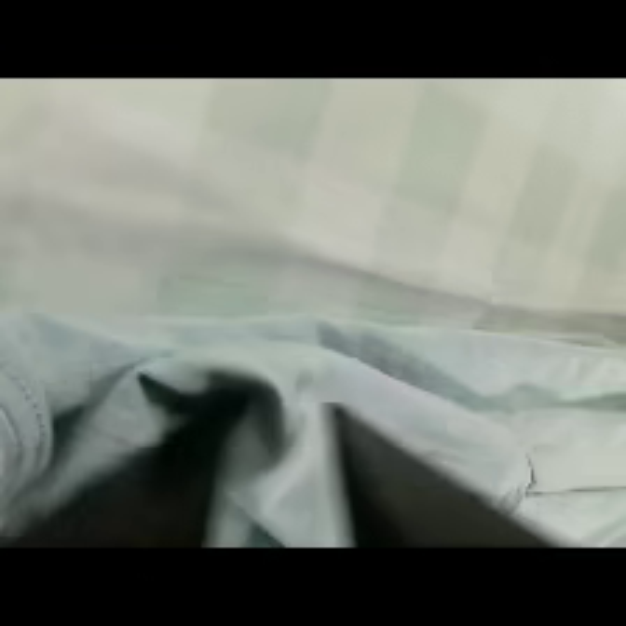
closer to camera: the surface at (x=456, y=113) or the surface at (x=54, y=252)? The surface at (x=54, y=252).
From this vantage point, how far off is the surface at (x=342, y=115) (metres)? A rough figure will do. 0.20 meters.
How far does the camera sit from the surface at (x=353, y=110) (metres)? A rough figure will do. 0.20 meters.
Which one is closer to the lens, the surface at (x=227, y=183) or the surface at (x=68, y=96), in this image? The surface at (x=68, y=96).
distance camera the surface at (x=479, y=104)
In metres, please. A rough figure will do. 0.24 meters.
